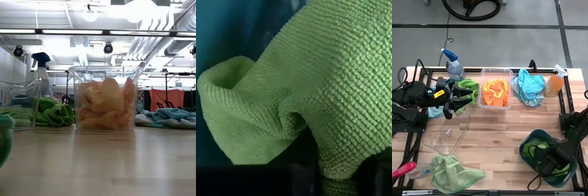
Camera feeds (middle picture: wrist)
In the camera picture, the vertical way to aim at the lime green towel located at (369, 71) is up.
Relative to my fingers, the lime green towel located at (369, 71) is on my right.
